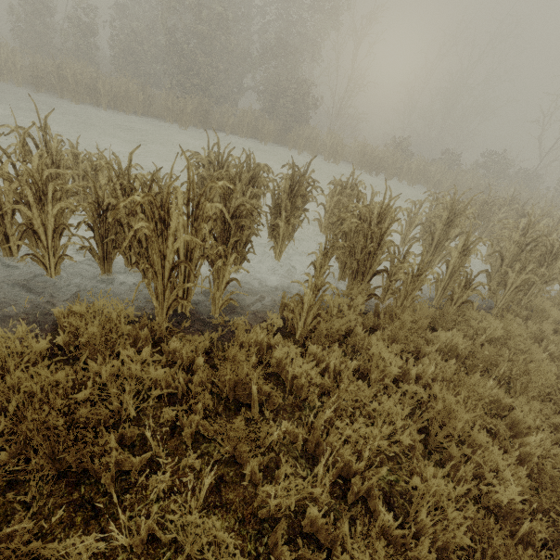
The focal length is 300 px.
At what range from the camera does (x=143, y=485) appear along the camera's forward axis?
2.35 m

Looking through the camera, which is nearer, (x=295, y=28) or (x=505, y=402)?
(x=505, y=402)

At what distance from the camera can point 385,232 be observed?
4402 millimetres

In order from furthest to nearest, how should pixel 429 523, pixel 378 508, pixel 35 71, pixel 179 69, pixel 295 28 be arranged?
pixel 295 28
pixel 179 69
pixel 35 71
pixel 378 508
pixel 429 523

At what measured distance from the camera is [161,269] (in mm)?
3361

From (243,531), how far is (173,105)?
2066 centimetres

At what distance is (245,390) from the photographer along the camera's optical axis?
10.0 feet

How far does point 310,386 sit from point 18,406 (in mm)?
2699

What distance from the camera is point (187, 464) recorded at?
8.14ft

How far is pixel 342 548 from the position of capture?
87.6 inches

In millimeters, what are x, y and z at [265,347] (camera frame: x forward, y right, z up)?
(3607, -173, -821)

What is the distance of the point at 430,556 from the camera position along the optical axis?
6.77 feet

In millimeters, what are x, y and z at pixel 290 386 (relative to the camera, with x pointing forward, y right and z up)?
(3415, 125, -1229)

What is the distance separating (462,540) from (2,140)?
1313 cm

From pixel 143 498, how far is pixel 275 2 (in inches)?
1191

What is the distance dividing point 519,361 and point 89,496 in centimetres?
543

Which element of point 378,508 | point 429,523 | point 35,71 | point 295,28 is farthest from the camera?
point 295,28

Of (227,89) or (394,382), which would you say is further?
(227,89)

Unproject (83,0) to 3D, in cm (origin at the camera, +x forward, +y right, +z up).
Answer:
(2126, -1379, 1966)

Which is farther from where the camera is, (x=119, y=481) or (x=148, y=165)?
(x=148, y=165)

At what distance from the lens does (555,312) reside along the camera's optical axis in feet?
18.1

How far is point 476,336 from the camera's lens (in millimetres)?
5014
